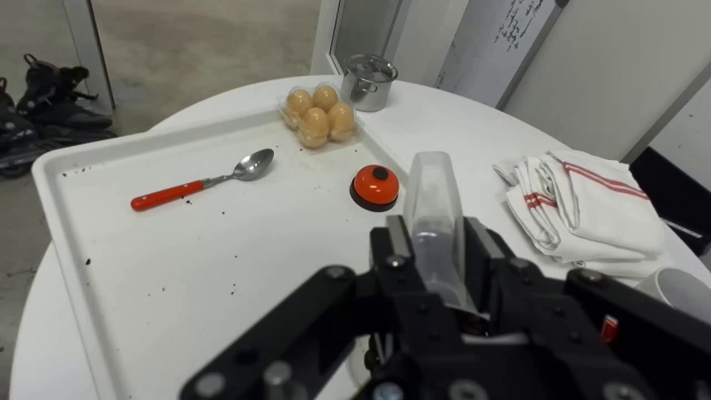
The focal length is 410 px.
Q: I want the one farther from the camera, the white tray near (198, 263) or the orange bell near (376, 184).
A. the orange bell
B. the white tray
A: A.
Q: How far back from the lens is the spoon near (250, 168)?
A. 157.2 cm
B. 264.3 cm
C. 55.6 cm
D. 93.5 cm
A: C.
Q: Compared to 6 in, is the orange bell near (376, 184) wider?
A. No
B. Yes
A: A.
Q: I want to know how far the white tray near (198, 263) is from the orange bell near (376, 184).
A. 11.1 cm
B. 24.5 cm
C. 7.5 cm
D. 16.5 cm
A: B.
